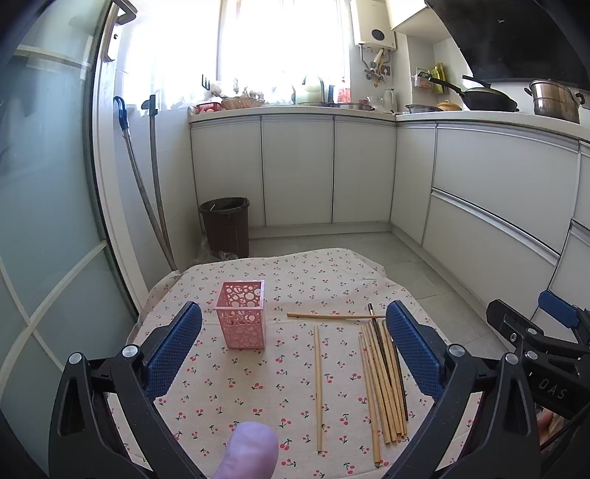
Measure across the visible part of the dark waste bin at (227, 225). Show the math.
Physical size: about 22.1 cm
Edge pixels: (204, 226), (248, 227)
Size in pixels = sqrt((248 - 204)^2 + (227 - 226)^2) = 44 px
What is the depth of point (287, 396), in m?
0.275
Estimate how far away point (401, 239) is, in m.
1.353
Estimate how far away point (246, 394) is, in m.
0.277
